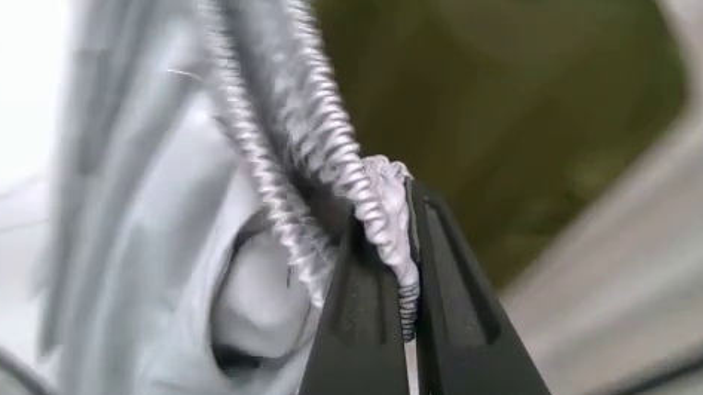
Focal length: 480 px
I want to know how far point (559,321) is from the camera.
Approximately 118.3 cm
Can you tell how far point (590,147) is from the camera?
Approximately 54.3 cm
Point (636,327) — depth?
Approximately 108.0 cm
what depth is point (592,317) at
Approximately 112.9 cm
